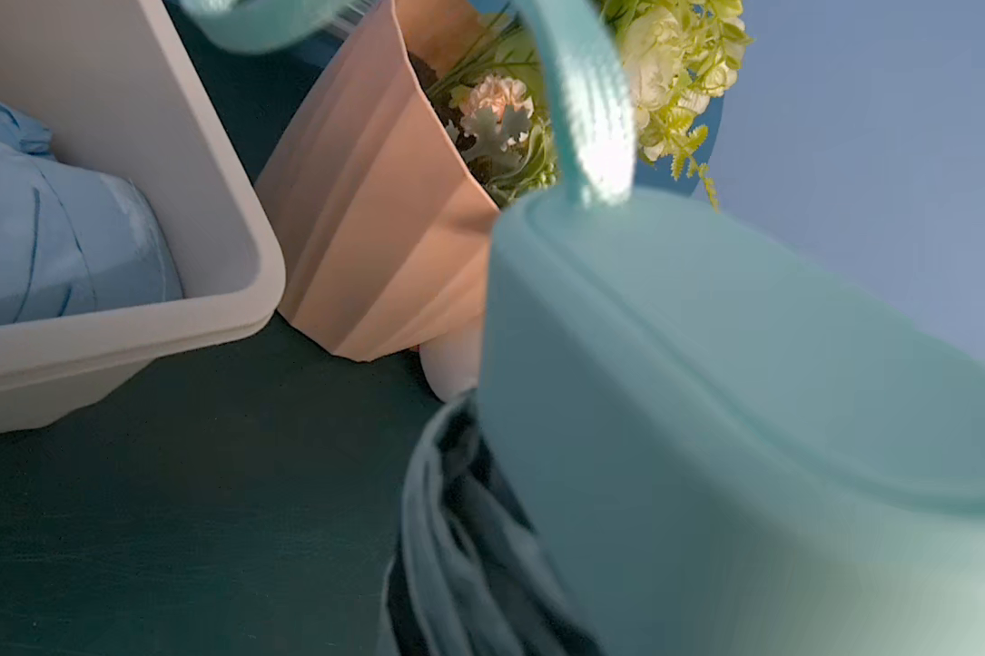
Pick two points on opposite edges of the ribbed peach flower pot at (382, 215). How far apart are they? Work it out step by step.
Real size ≈ 19.4 cm
Edges: (361, 23), (390, 352)
Size in pixels = sqrt((390 - 361)^2 + (352 - 23)^2) = 330 px
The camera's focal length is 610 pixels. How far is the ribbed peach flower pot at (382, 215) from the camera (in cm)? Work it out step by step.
Depth = focal length * real size / size in pixels = 610 * 19.4 / 330 = 35.9 cm
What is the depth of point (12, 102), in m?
0.248
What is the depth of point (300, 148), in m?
0.352
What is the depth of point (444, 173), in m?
0.314
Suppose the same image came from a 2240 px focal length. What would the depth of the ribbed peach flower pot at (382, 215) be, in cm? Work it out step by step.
Depth = focal length * real size / size in pixels = 2240 * 19.4 / 330 = 131.7 cm
